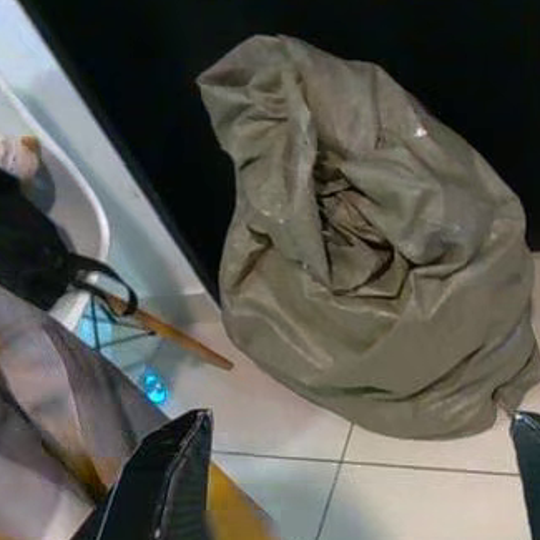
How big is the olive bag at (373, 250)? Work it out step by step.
Real span ≈ 58.7 cm
Edge pixels: (355, 62), (391, 436)
Apparent span = sqrt((391 - 355)^2 + (436 - 62)^2) = 376 px
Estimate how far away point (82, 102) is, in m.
1.19
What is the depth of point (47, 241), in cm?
104.7
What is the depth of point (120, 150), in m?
1.24
